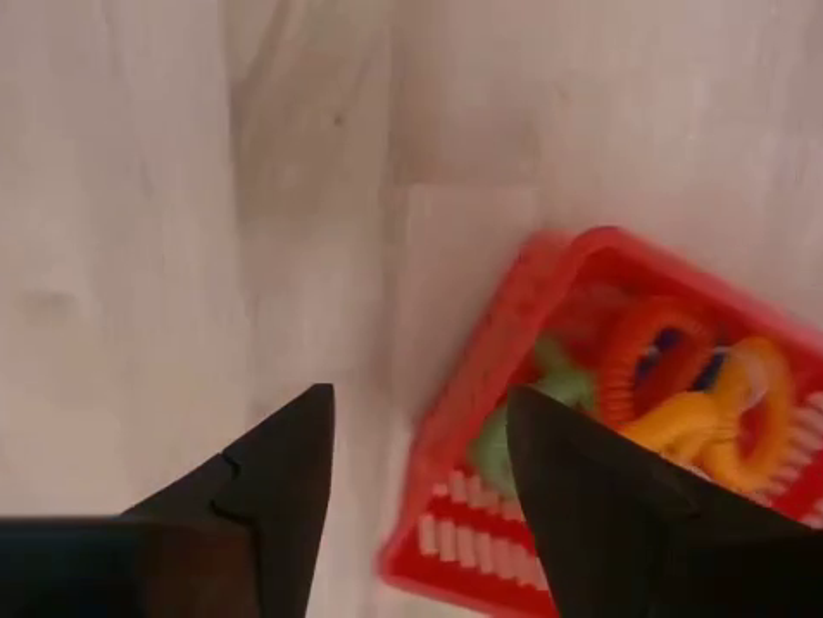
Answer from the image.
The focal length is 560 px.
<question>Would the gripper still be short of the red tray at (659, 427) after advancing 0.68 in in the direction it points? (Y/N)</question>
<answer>Y</answer>
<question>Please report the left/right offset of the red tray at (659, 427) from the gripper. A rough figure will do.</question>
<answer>7 cm to the right</answer>
